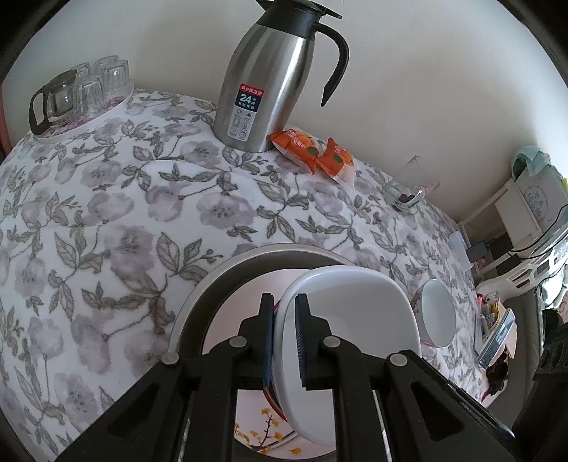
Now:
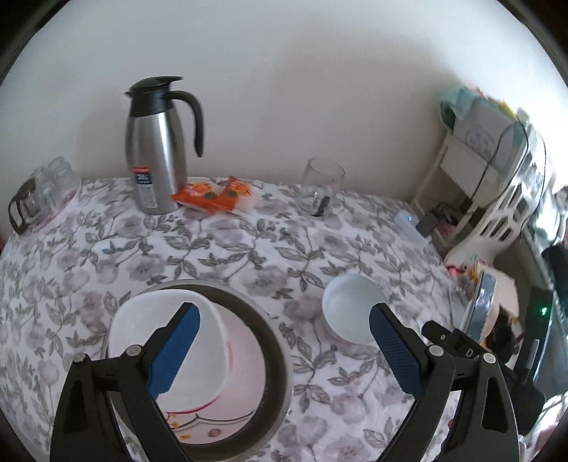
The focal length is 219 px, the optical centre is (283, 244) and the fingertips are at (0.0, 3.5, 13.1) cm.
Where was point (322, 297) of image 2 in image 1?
[421, 298]
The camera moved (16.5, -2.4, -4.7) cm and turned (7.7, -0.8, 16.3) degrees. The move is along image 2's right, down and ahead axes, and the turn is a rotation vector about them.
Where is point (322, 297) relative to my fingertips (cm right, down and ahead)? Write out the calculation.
Same point in image 1: (421, 298)
Lens distortion: too large to triangulate
Depth by eye ≈ 29.4 cm
Right of the camera ≈ 5.5 cm
Down from the camera ≈ 7.4 cm
From the fingertips = (right, down, depth) - fingertips = (5.5, 7.4, 29.4) - (0.0, 3.5, 13.1) = (5.5, 3.9, 16.3) cm
Between the fingers? no
